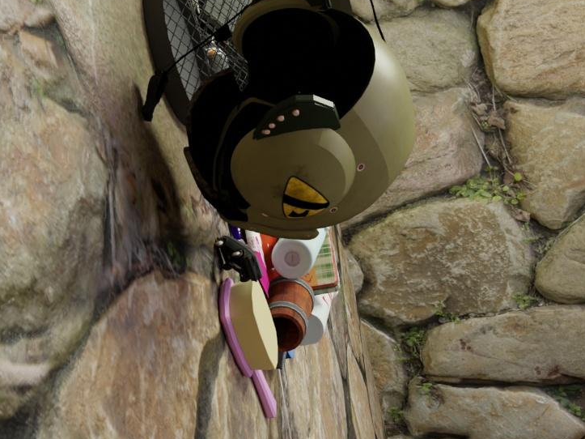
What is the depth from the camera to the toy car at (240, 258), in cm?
92.8
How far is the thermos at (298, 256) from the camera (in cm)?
120.5
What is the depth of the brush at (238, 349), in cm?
97.0
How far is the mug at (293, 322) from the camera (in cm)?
113.2
